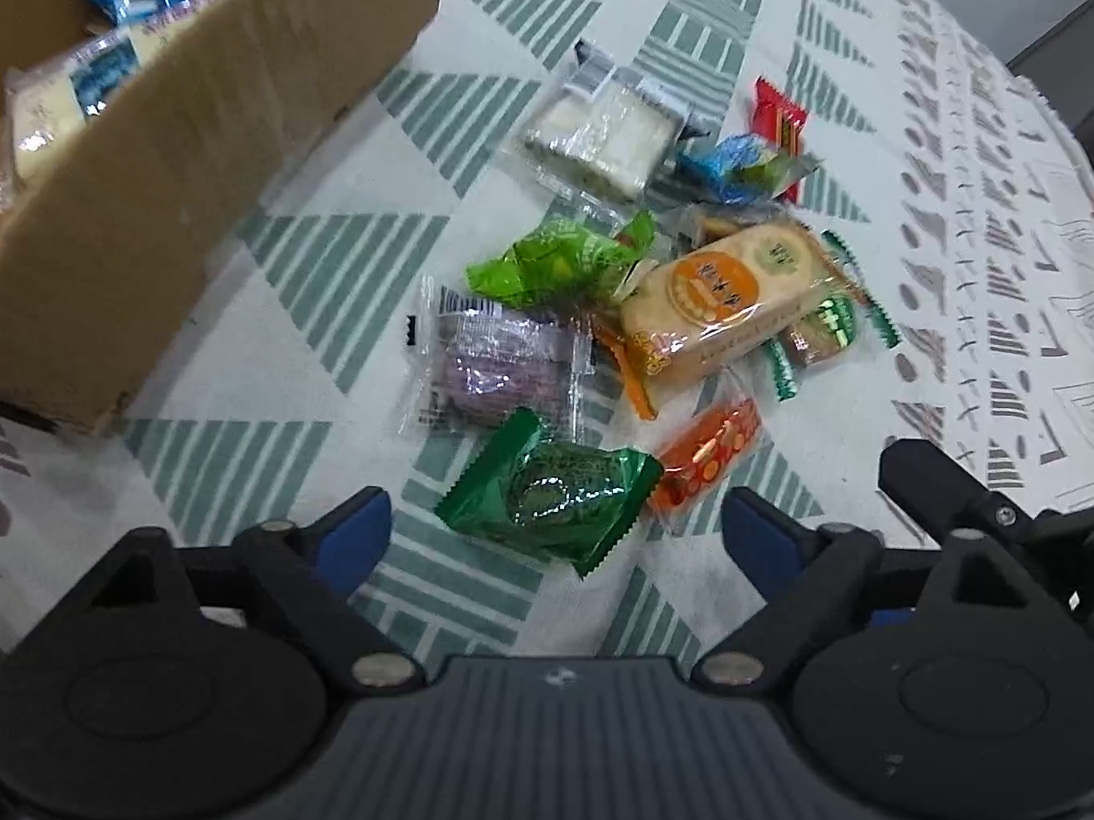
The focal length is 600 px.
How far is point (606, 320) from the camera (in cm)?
19.3
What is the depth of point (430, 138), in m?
0.211
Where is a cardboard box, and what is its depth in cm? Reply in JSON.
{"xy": [189, 140], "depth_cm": 11.5}
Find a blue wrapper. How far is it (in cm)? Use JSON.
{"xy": [733, 164], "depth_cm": 20.6}
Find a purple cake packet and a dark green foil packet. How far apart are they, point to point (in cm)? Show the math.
Purple cake packet: at (497, 356), depth ~ 17.7 cm
Dark green foil packet: at (557, 500), depth ~ 14.5 cm
Gap across the image ~ 4.0 cm
Depth gap = 17.7 - 14.5 = 3.2 cm
Distance = sqrt(gap across the image**2 + depth gap**2) = sqrt(4.0**2 + 3.2**2) = 5.1 cm
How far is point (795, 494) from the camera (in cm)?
21.4
